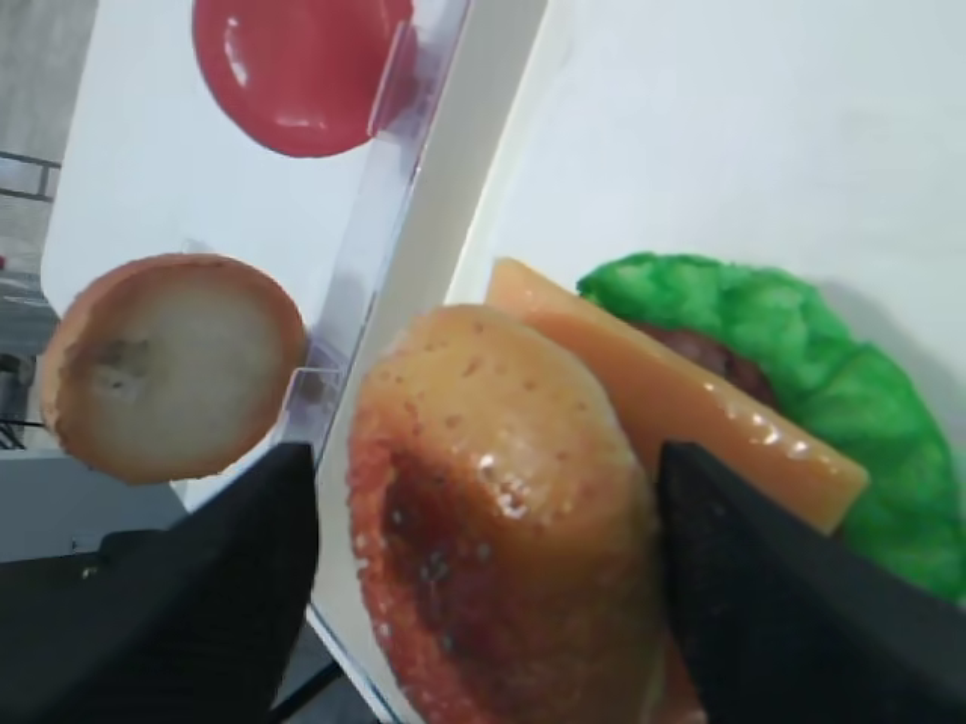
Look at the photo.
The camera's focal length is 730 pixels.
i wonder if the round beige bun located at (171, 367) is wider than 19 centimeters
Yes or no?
No
